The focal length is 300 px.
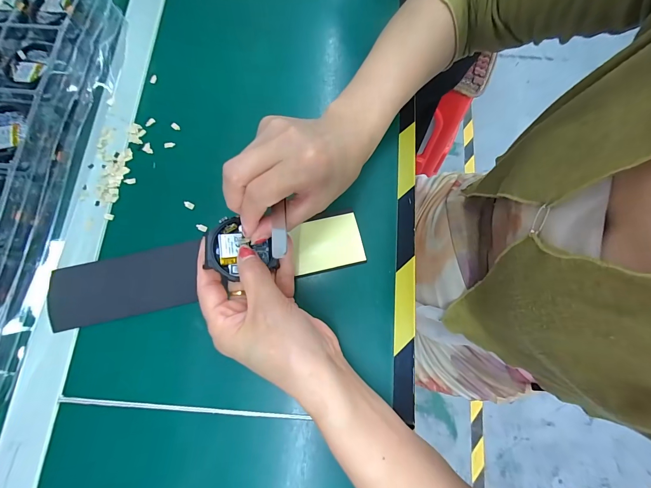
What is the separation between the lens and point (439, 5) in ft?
0.84

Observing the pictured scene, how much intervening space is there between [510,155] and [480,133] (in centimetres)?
97.4

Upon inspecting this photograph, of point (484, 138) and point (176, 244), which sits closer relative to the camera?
point (176, 244)

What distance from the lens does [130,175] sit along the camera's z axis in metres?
0.30

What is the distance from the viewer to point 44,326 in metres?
0.26

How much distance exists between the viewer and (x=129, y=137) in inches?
12.25

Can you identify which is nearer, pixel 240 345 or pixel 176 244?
pixel 240 345

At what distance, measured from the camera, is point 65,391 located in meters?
0.25

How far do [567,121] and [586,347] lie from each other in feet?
0.53

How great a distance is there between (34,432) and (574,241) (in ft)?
1.44

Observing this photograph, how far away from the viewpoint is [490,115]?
3.544 feet

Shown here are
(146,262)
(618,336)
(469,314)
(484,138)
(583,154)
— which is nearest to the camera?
(618,336)

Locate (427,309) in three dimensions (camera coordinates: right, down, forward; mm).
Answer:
(130, 83, 375)

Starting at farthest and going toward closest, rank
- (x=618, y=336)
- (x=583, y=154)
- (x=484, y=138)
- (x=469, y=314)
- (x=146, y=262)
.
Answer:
(x=484, y=138), (x=469, y=314), (x=146, y=262), (x=583, y=154), (x=618, y=336)

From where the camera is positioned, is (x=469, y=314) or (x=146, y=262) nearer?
(x=146, y=262)

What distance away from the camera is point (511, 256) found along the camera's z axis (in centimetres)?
23.9

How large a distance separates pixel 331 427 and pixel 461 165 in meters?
1.18

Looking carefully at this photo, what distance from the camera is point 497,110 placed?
3.515ft

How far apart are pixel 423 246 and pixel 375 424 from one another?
0.865 feet

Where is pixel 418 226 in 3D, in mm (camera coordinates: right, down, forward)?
(138, -25, 435)

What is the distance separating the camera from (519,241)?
0.766 feet

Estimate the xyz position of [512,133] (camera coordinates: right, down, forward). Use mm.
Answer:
(706, -418, 1112)

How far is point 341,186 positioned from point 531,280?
0.15 m
